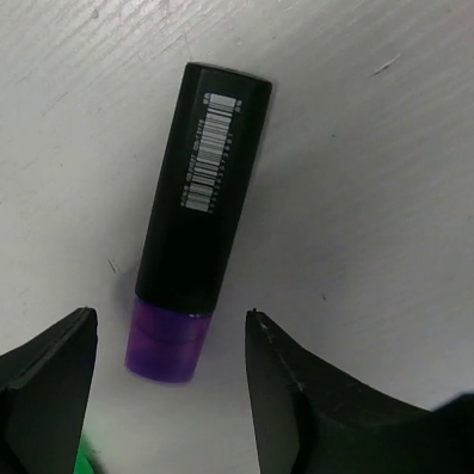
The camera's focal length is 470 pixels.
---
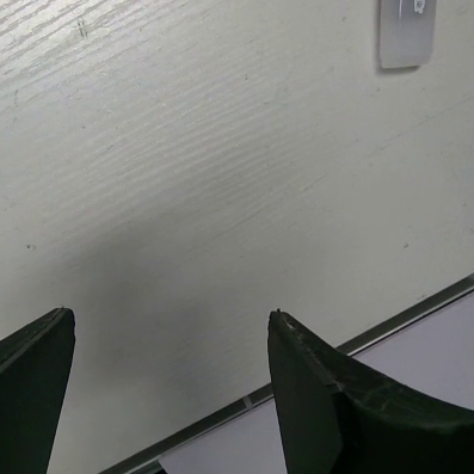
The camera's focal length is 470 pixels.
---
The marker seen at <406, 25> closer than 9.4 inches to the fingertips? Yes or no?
Yes.
